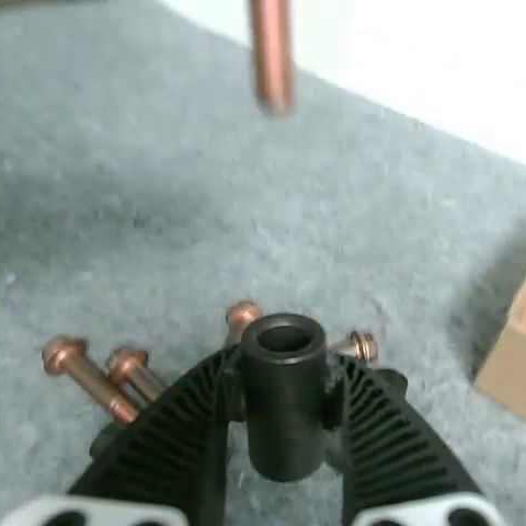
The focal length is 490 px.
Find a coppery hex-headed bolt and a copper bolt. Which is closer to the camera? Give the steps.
Coppery hex-headed bolt: at (244, 311), depth ≈ 25.8 cm
Copper bolt: at (65, 351), depth ≈ 22.6 cm
Comparison: 22.6 < 25.8
Closer to the camera: copper bolt
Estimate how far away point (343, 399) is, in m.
0.104
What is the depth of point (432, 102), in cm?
47.4
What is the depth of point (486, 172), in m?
0.425
